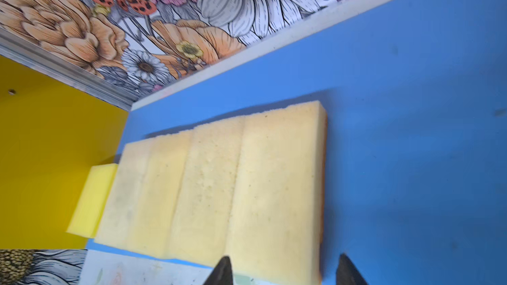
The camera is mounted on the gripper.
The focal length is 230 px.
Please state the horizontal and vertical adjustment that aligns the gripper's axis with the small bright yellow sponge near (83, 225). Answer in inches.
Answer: 9.7 in to the left, 5.1 in down
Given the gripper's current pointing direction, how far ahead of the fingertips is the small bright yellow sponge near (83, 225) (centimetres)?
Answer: about 14.7 cm
